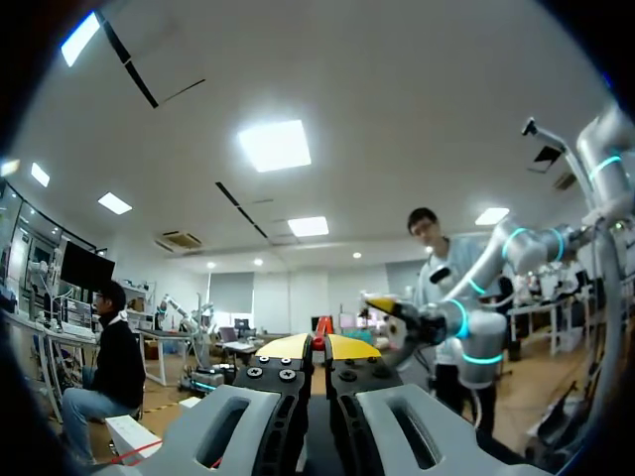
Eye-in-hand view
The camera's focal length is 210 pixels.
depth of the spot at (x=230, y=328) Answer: Maybe 242.0 centimeters.
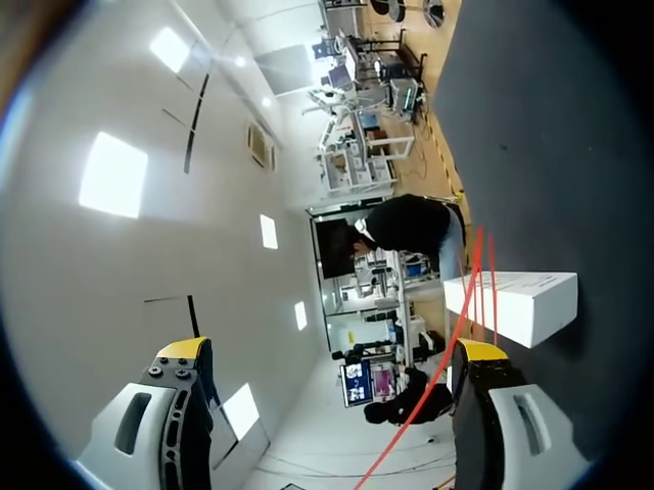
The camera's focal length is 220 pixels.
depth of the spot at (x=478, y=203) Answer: Maybe 39.0 centimeters.
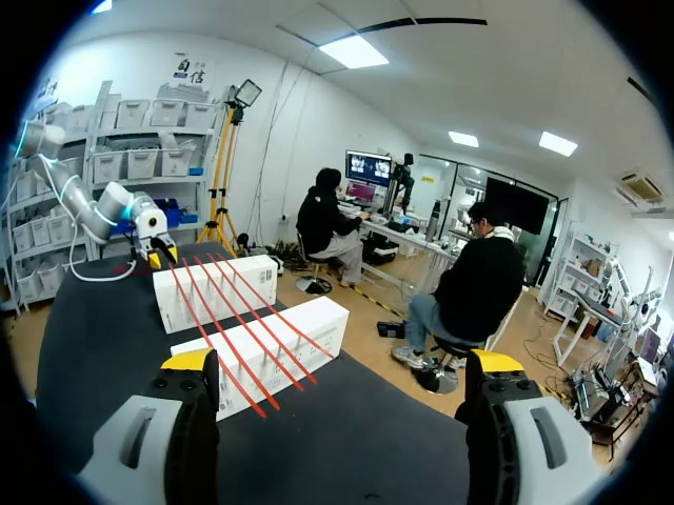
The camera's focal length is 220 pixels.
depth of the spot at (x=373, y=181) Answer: Maybe 243.6 centimeters.
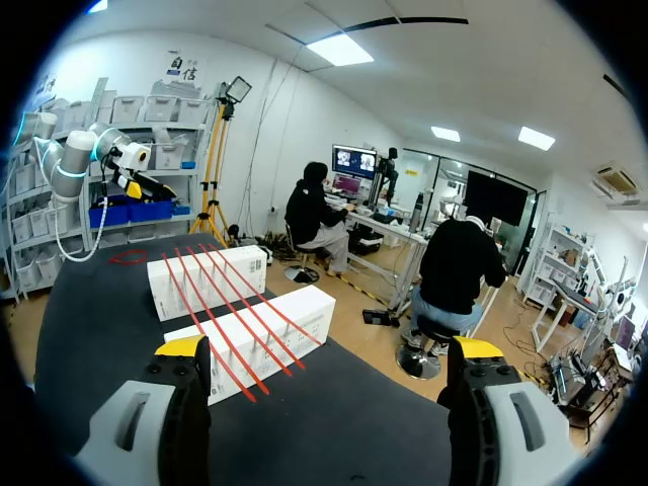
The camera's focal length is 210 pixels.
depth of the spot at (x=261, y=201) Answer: Maybe 282.7 centimeters.
